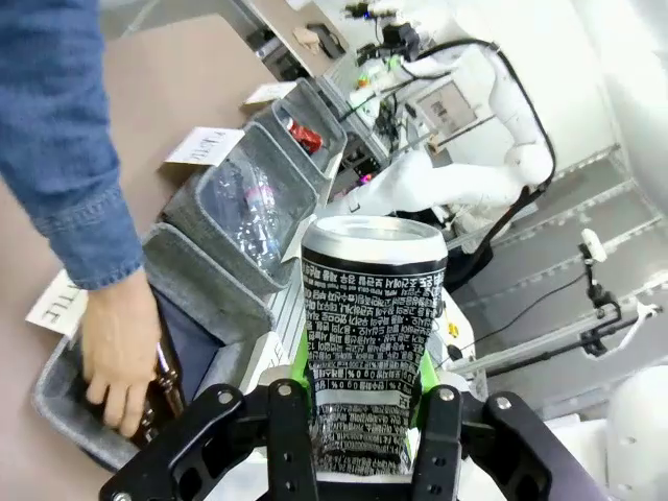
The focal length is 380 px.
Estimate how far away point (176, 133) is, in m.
0.71
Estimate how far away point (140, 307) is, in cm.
33.6
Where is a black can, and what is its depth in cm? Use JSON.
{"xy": [371, 312], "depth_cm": 11.0}
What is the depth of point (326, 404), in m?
0.12
